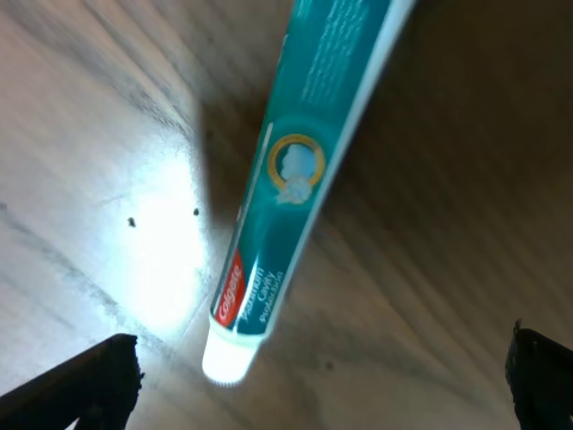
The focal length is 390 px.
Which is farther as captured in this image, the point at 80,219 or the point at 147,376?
the point at 147,376

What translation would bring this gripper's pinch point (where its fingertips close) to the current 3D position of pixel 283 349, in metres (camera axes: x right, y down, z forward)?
(-0.007, 0.017, 0.054)

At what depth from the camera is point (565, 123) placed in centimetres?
11.4

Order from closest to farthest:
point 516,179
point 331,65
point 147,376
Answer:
point 331,65, point 516,179, point 147,376

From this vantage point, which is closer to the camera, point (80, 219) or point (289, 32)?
point (289, 32)

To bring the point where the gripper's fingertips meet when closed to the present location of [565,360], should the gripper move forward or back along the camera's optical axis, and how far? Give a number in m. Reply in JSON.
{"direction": "back", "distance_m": 0.024}

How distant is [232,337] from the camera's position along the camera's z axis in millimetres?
121

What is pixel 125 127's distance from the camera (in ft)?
0.393

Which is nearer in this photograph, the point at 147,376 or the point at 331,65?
the point at 331,65

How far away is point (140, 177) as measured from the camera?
4.94 inches

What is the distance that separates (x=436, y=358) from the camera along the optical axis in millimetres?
149

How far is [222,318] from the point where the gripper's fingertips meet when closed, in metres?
0.036

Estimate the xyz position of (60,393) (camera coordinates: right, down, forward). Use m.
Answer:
(-0.040, 0.032, 0.071)

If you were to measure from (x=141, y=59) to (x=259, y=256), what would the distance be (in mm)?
65

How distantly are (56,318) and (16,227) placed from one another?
1.43 inches

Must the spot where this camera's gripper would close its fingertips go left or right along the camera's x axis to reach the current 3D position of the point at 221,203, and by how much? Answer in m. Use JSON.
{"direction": "left", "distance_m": 0.027}

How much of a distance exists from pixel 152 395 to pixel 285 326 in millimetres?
64

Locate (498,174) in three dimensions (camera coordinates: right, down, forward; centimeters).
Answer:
(6.9, -1.3, 12.1)

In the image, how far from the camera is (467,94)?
4.42 inches

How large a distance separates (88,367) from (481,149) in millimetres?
119

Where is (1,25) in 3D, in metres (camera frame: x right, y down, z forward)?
(-0.077, -0.052, 0.111)

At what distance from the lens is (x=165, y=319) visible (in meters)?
0.145

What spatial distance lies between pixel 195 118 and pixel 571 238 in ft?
0.436

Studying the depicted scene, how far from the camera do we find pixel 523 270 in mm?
133

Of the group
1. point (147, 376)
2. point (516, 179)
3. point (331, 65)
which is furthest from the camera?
point (147, 376)

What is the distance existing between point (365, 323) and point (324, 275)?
2.6 cm

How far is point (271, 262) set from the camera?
111 mm
